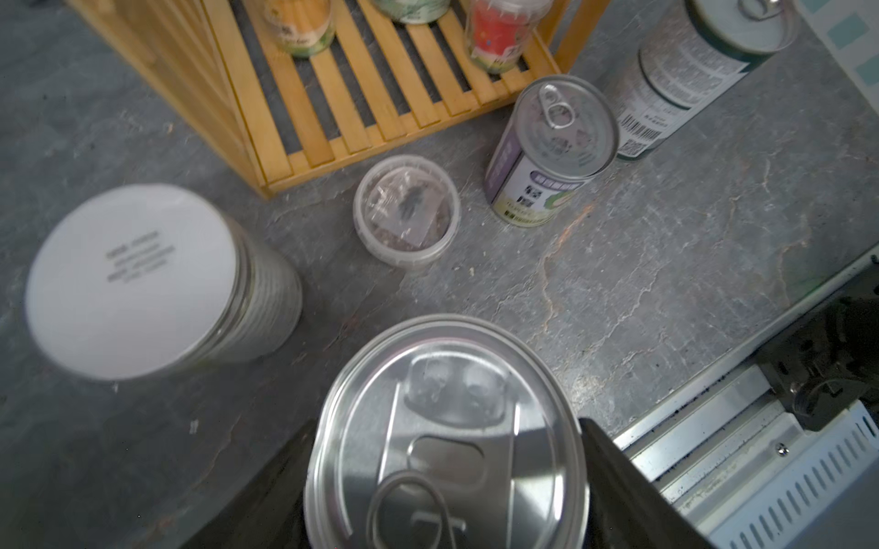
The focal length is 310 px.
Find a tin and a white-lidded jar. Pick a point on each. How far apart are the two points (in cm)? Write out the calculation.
Tin: at (560, 140), depth ≈ 20.4 cm
White-lidded jar: at (157, 290), depth ≈ 13.6 cm
Difference in the image plane ≈ 22.3 cm
Depth difference = 20.4 − 13.6 = 6.8 cm
Total distance = √(difference in the image plane² + depth difference²) = √(22.3² + 6.8²) = 23.3 cm
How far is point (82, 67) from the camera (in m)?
0.257
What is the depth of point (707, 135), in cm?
32.5
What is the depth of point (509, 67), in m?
0.278
